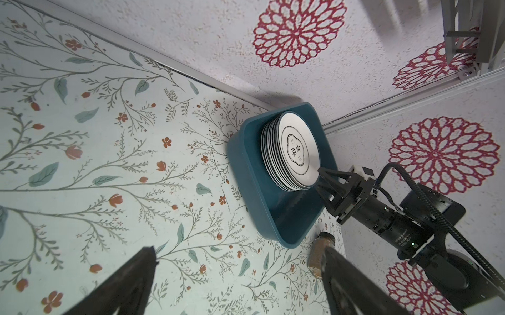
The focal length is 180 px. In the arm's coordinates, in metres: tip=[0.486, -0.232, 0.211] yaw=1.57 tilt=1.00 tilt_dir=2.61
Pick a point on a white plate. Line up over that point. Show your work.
White plate: at (297, 142)
Where the gripper would land: (143, 238)
Gap right in the picture: about 0.325 m
Gap up in the picture: about 0.206 m
Picture right, in the arm's axes = (cos(yaw), sin(yaw)) = (cos(1.57), sin(1.57)) = (0.001, 1.000)
Picture up, in the arm's axes = (-sin(yaw), cos(yaw)) = (-1.000, 0.001)
Move = gap right * picture right + gap up * picture up = 0.325 * (0.001, 1.000) + 0.206 * (-1.000, 0.001) = (-0.206, 0.325) m
Target = tip + move = (0.486, -0.232) + (-0.206, 0.325) = (0.280, 0.093) m
Length of the move = sqrt((-0.206)^2 + 0.325^2) = 0.385 m
Lined up before moving (within 0.02 m)? 0.385 >= 0.02, so no
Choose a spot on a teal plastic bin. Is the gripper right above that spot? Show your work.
Teal plastic bin: at (284, 212)
Where the gripper would land: (143, 238)
Gap right in the picture: about 0.309 m
Gap up in the picture: about 0.041 m
Picture right, in the arm's axes = (cos(yaw), sin(yaw)) = (cos(1.57), sin(1.57)) = (0.001, 1.000)
Picture up, in the arm's axes = (-sin(yaw), cos(yaw)) = (-1.000, 0.001)
Move = gap right * picture right + gap up * picture up = 0.309 * (0.001, 1.000) + 0.041 * (-1.000, 0.001) = (-0.041, 0.309) m
Target = tip + move = (0.486, -0.232) + (-0.041, 0.309) = (0.445, 0.077) m
Length of the move = sqrt((-0.041)^2 + 0.309^2) = 0.312 m
Lined up (within 0.02 m)? 0.312 >= 0.02, so no
